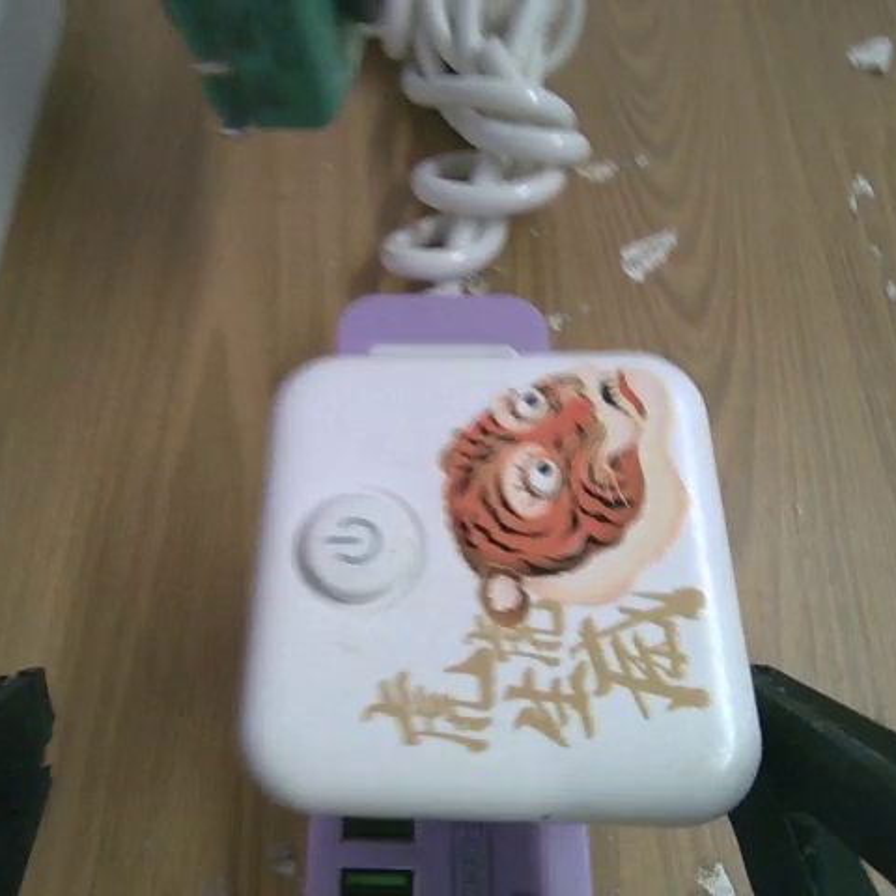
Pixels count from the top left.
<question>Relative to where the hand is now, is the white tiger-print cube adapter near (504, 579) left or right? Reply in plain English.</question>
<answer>With the gripper as reference, the white tiger-print cube adapter near (504, 579) sits to the right.</answer>
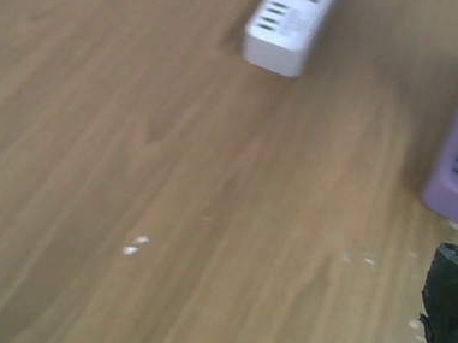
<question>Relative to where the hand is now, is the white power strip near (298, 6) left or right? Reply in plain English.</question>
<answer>With the gripper as reference, the white power strip near (298, 6) sits to the right.</answer>
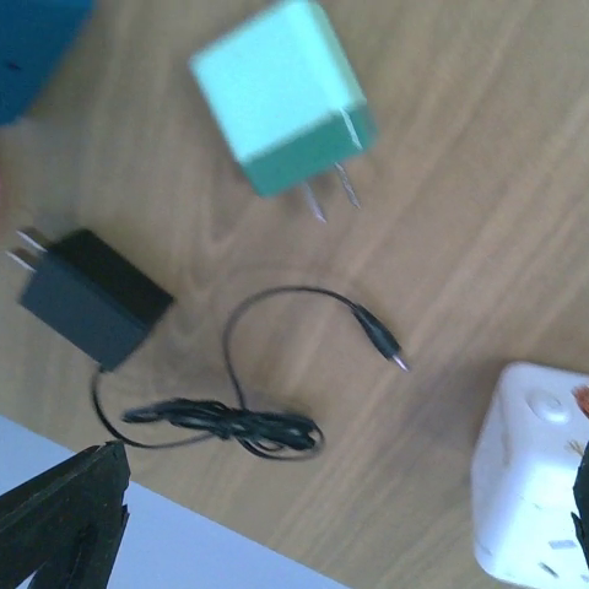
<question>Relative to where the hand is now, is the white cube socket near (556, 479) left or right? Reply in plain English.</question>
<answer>With the gripper as reference, the white cube socket near (556, 479) sits to the right.</answer>
